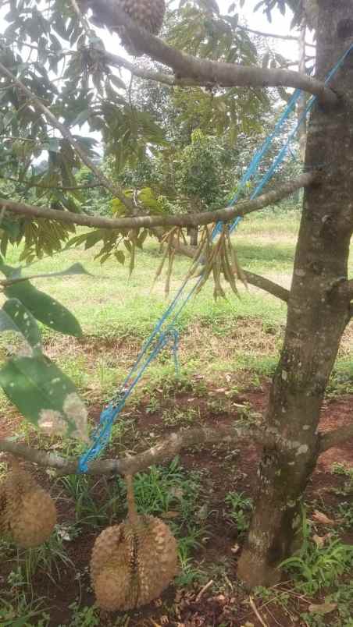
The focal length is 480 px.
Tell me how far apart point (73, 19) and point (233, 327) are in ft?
8.57

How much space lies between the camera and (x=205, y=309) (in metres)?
4.35

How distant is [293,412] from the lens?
1.41 m

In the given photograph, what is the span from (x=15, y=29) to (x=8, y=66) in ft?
1.94

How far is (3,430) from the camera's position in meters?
2.58

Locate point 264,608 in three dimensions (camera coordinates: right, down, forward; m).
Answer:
(0.28, 0.95, 1.54)

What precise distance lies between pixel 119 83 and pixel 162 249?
2.34 feet

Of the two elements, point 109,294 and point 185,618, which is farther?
point 109,294

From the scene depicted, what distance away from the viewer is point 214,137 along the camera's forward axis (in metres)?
7.62

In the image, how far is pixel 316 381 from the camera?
139 centimetres

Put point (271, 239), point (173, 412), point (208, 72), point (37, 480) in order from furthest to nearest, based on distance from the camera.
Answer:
point (271, 239), point (173, 412), point (37, 480), point (208, 72)

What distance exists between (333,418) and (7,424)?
1809mm

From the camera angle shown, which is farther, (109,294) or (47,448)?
(109,294)

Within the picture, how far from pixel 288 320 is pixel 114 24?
0.94 meters

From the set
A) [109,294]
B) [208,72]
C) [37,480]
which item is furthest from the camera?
[109,294]

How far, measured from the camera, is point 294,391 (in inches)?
55.2

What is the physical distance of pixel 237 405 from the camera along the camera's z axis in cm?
280

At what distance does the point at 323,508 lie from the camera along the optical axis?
78.0 inches

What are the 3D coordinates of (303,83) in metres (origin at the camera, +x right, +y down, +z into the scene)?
(0.29, -0.52, 1.08)

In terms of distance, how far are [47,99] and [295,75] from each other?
868 mm

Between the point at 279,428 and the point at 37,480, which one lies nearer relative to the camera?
the point at 279,428

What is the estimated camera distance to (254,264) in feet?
22.9

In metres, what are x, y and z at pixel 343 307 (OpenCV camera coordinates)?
(0.47, -0.02, 1.35)
